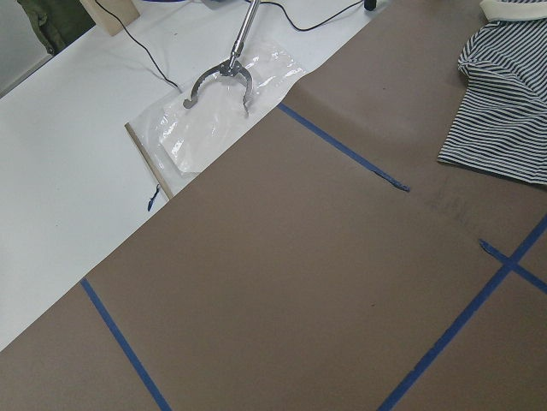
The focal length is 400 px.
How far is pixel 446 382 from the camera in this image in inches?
16.54

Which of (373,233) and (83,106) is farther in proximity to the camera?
(83,106)

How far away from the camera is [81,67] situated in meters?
0.982

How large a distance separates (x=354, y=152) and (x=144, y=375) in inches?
16.06

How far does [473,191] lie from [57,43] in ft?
3.986

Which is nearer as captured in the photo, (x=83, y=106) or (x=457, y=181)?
(x=457, y=181)

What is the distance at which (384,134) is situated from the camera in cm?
57.5

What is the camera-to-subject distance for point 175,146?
0.790 m

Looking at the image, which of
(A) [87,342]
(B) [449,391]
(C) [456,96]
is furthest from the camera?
(C) [456,96]

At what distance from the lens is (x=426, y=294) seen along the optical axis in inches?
18.28

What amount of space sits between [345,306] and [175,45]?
0.751 metres

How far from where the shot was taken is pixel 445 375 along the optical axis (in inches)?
16.66

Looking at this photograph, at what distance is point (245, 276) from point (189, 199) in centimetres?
15.8

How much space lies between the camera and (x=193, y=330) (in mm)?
509

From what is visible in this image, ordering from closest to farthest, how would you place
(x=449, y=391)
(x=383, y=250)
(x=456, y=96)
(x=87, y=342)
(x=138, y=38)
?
(x=449, y=391), (x=383, y=250), (x=87, y=342), (x=456, y=96), (x=138, y=38)

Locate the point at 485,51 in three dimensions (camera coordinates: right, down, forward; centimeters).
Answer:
(31.8, -23.4, 59.5)

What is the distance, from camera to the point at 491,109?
0.552m

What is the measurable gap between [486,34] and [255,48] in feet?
1.501

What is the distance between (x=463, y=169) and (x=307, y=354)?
12.32 inches

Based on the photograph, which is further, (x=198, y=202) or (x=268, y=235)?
(x=198, y=202)

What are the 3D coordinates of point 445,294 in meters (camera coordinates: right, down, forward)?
(0.198, 0.101, 0.459)

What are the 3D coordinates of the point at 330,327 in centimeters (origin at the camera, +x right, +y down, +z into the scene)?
(6.7, 14.2, 47.3)

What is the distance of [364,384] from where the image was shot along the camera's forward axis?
437 mm
